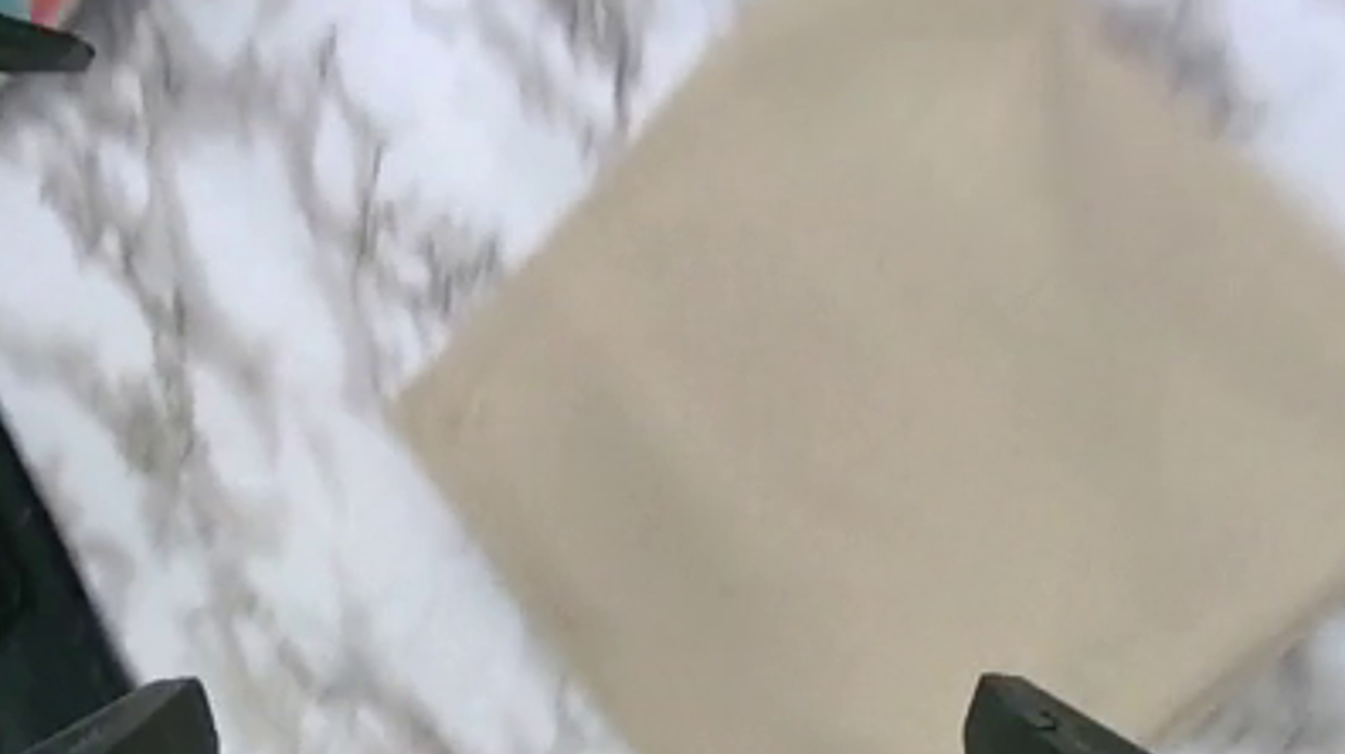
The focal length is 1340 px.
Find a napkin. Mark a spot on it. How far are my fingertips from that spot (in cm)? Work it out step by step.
Where the fingertips would meet: at (583, 710), depth ≈ 14.9 cm
Napkin: at (925, 371), depth ≈ 39.0 cm
Forward = object depth - fingertip depth = 39.0 - 14.9 = 24.1 cm
Right of the fingertips ≈ 9.0 cm
Down from the fingertips ≈ -6.7 cm
Straight-line distance = sqrt(forward^2 + right^2 + down^2) = sqrt(24.1^2 + 9.0^2 + (-6.7)^2) = 26.6 cm
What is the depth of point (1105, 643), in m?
0.36
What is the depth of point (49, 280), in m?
0.57
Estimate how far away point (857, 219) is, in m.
0.40
